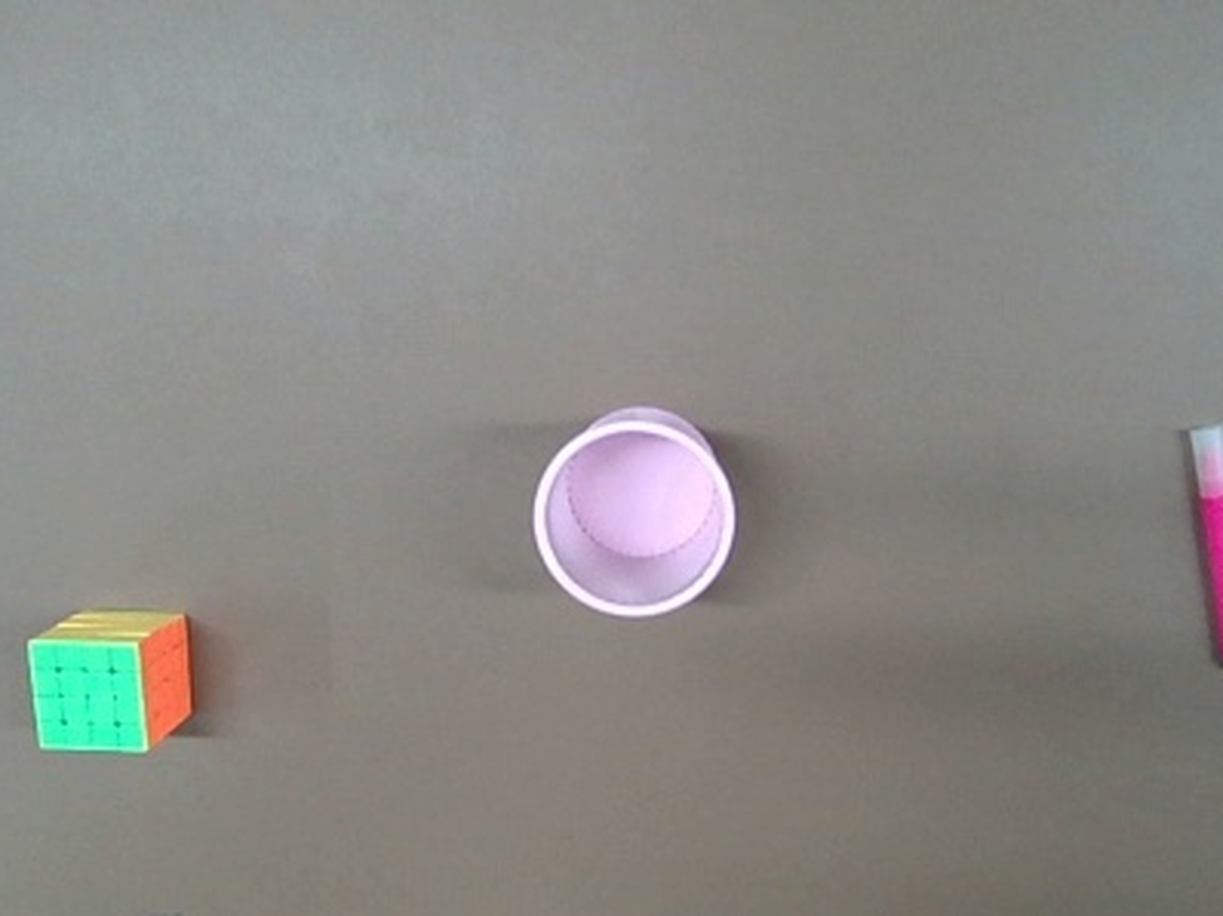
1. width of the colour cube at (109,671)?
7.8 cm or so.
